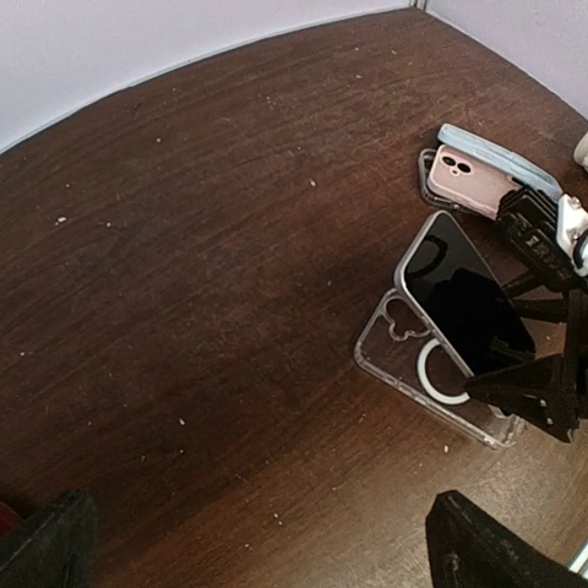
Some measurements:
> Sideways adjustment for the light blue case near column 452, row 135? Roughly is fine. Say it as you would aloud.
right twenty-one centimetres
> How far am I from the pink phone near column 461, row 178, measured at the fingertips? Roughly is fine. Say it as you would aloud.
thirty-nine centimetres
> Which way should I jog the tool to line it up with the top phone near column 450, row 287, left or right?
right
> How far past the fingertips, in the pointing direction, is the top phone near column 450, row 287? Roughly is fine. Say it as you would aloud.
sixteen centimetres
